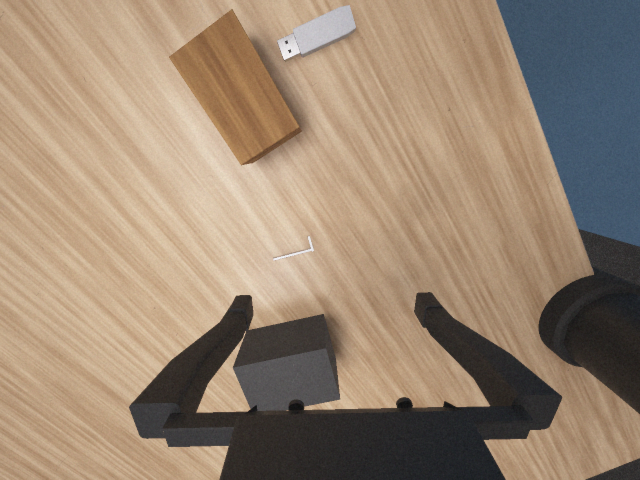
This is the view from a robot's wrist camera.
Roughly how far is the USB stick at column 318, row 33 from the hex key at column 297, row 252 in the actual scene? My estimate is 15 cm.
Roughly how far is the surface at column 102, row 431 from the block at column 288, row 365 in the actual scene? My estimate is 25 cm.
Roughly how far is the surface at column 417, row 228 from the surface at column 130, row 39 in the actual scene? My estimate is 25 cm.
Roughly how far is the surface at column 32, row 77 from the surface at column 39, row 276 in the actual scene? My estimate is 16 cm.
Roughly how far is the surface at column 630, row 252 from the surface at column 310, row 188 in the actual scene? My estimate is 155 cm.
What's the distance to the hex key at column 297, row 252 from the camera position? Around 22 cm.
